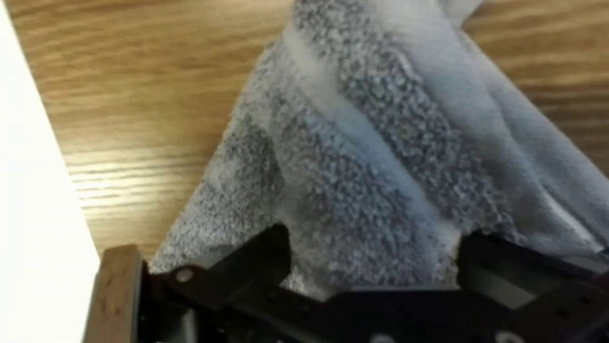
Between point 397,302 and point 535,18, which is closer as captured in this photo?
point 397,302

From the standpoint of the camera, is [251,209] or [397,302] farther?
[251,209]

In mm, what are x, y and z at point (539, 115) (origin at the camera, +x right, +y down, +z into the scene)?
(75, -18, 112)

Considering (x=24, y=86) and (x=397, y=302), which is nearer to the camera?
(x=397, y=302)

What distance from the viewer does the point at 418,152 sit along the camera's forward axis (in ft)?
0.39

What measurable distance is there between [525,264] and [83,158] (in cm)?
16.9

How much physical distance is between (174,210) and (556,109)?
0.15 metres

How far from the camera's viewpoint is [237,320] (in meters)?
0.08

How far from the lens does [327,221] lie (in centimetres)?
13.0

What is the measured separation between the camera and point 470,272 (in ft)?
0.39

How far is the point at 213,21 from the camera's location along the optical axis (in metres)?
0.12

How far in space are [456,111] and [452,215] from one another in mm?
37

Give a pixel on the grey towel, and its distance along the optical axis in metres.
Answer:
[357,162], 0.120 metres

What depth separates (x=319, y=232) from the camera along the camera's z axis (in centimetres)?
13.3

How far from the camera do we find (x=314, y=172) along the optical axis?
0.12m

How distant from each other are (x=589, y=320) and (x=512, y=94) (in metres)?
0.07

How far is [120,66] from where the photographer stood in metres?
0.13

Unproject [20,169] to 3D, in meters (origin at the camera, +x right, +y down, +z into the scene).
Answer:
(-0.127, -0.001, 0.156)
